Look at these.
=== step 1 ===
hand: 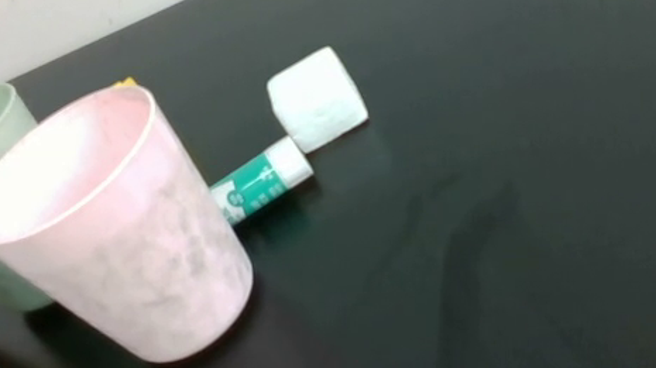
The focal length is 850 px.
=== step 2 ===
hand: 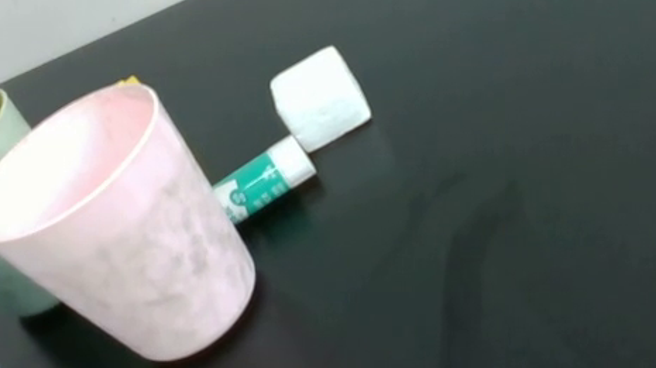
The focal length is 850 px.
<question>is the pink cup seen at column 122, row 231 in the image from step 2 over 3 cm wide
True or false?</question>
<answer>true</answer>
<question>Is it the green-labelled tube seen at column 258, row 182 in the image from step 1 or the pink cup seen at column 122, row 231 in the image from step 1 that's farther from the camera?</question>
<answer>The green-labelled tube is deeper.</answer>
